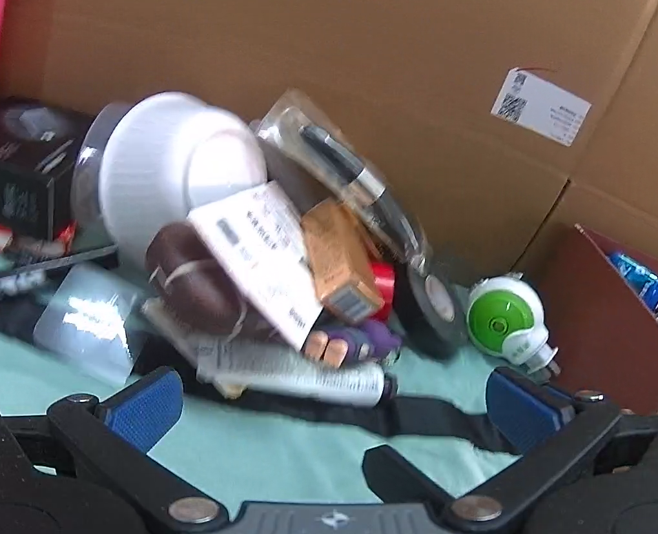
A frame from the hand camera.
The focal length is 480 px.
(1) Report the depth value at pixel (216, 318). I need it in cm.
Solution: roughly 20.2 cm
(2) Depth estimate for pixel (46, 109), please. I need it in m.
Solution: roughly 0.280 m
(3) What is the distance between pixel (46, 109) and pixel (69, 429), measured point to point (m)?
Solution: roughly 0.285 m
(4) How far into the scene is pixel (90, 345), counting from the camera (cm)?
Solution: roughly 21.9 cm
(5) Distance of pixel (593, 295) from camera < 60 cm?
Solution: yes
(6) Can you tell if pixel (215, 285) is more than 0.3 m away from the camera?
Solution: no
